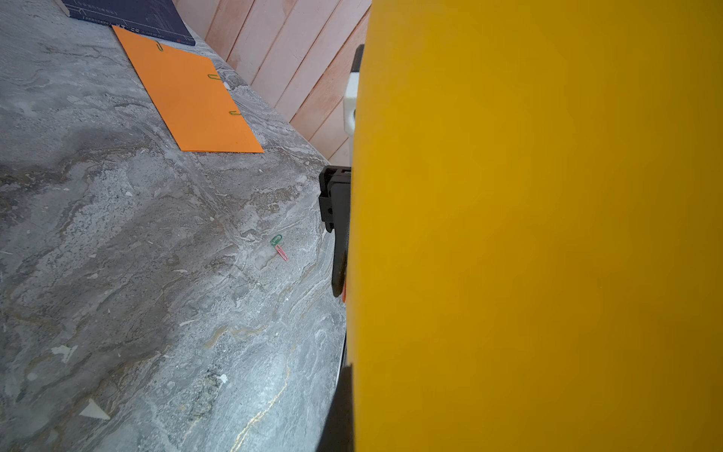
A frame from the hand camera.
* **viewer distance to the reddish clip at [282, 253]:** 37 centimeters
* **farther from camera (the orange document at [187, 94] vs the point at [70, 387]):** the orange document at [187, 94]
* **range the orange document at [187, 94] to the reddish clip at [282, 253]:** 29 centimeters
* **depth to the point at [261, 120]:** 49 centimeters
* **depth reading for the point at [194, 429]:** 22 centimeters
